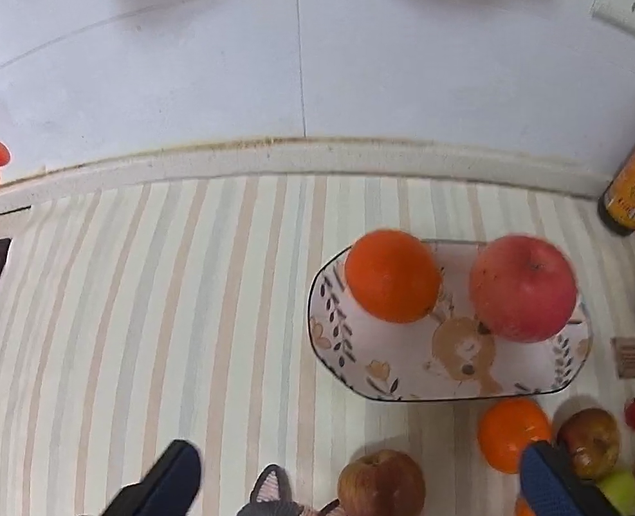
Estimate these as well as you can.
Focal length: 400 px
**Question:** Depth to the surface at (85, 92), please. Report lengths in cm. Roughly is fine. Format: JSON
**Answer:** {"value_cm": 36}

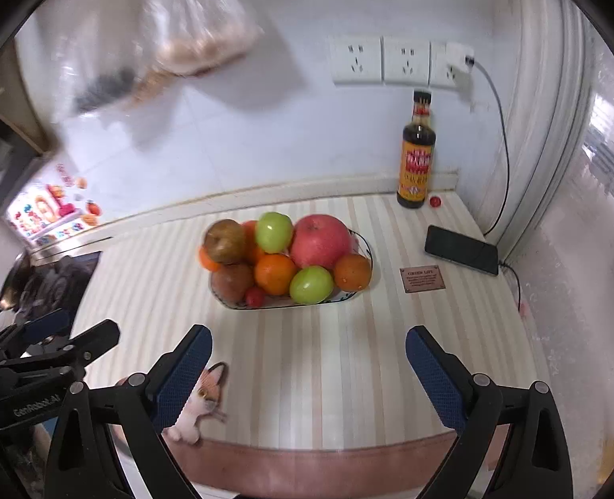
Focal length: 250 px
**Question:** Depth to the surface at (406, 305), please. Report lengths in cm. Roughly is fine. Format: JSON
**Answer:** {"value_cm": 35}

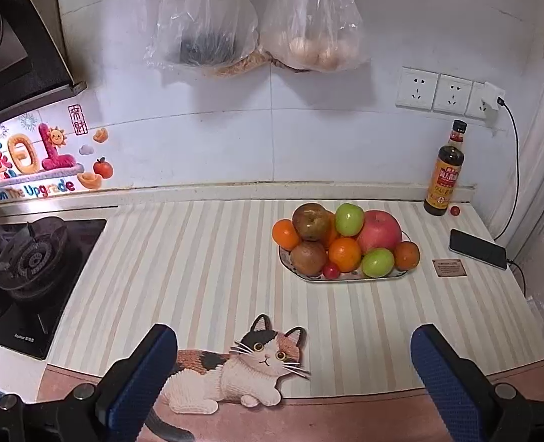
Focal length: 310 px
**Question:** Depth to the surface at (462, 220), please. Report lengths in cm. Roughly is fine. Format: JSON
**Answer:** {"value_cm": 66}

